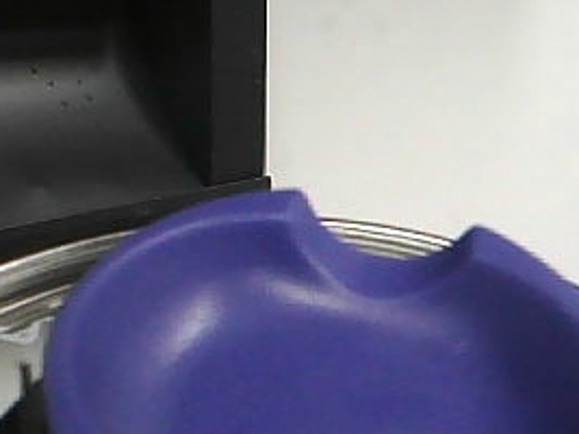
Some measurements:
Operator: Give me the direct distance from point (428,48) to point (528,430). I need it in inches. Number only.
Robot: 22.9
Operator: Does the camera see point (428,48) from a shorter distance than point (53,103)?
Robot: no
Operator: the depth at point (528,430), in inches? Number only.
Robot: 4.4
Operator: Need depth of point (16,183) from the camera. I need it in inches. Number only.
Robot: 17.6
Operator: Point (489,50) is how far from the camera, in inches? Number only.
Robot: 28.1
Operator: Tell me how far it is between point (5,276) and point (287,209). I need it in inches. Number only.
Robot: 3.0
